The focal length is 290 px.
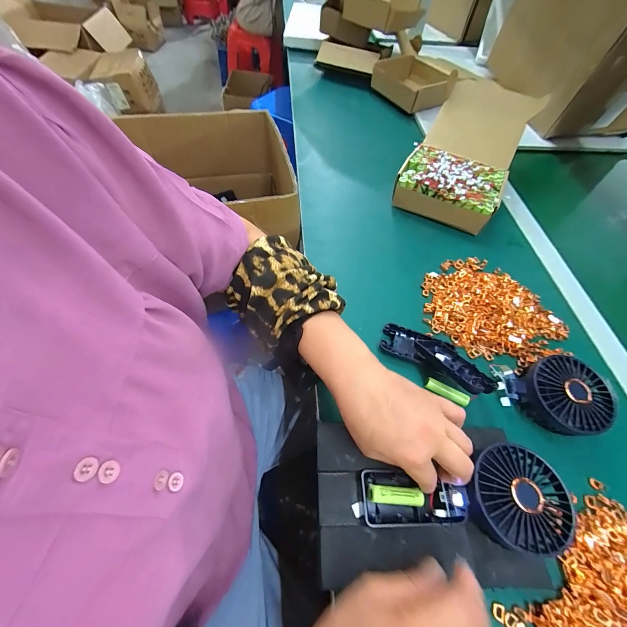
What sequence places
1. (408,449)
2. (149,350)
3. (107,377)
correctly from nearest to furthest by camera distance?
(107,377) → (149,350) → (408,449)

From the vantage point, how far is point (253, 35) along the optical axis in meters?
1.703

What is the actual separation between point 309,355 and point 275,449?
309mm

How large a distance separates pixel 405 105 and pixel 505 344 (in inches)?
26.63

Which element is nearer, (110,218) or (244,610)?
(110,218)

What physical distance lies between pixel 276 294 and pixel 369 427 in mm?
150

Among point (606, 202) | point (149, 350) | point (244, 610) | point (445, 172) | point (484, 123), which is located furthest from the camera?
point (606, 202)

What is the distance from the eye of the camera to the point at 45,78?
156mm

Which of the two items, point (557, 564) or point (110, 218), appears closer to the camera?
point (110, 218)

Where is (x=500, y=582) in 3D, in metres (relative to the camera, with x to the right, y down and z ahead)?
(0.173, 0.249, 0.262)

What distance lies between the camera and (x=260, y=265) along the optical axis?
0.295 meters

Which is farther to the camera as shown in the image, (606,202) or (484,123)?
(606,202)

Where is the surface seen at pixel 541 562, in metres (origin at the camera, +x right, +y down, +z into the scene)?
(0.215, 0.236, 0.269)

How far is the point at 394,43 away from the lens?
0.898 meters

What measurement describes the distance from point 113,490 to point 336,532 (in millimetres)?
188

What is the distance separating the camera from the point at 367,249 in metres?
0.478

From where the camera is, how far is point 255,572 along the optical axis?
39.4 centimetres

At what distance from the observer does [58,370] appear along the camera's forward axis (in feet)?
0.497

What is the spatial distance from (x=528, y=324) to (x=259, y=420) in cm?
44.2

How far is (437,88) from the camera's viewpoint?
0.672 m

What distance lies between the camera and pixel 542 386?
32.8cm

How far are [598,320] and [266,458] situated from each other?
0.565 m

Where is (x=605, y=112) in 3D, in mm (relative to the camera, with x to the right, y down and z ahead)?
(628, -431, 636)
